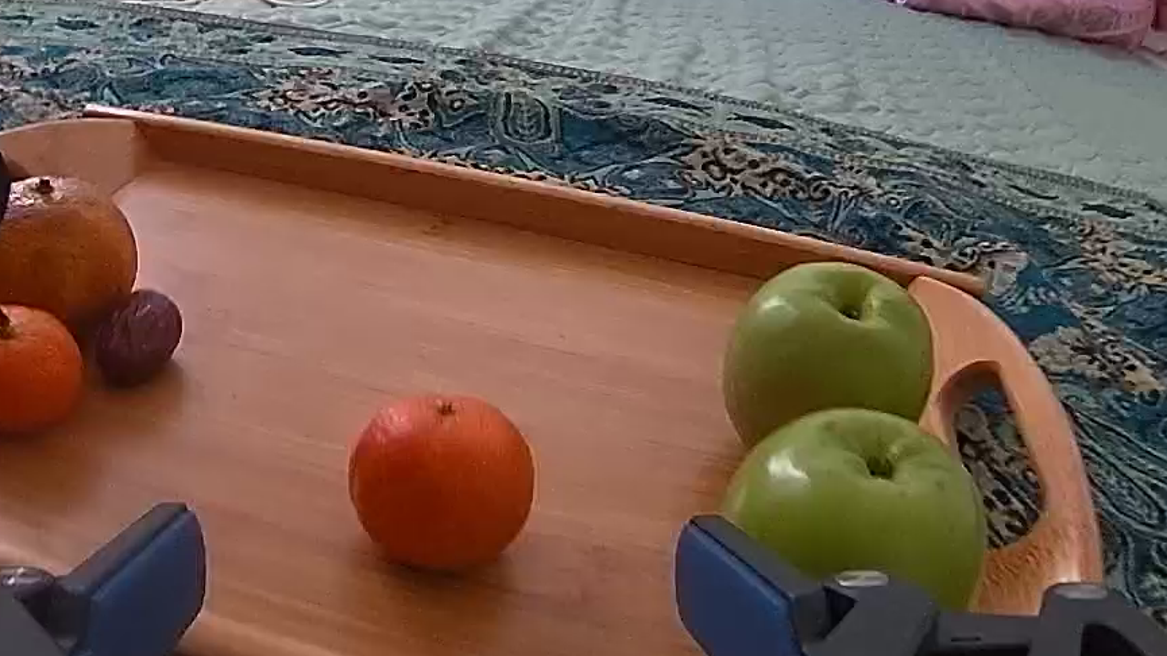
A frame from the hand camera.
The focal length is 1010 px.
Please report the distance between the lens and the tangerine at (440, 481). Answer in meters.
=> 0.206 m
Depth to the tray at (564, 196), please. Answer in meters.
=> 0.378 m
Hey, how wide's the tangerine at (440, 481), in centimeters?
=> 4.0 cm
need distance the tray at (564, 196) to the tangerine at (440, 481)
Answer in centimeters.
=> 19.2 cm
